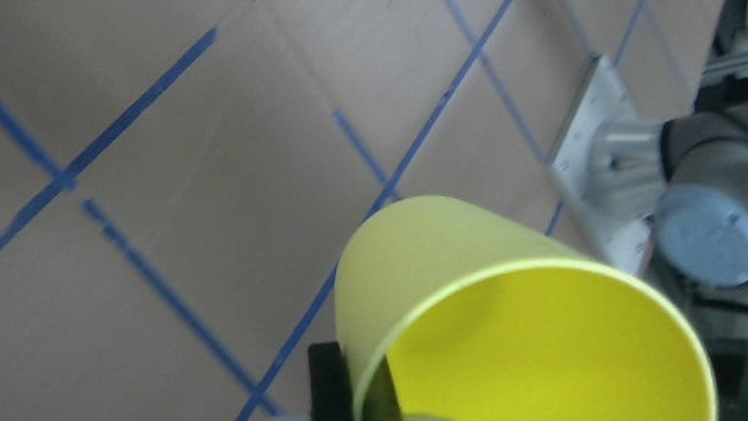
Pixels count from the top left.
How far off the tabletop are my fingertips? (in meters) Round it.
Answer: 0.34 metres
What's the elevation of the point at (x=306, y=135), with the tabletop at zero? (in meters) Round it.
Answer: 0.00 metres
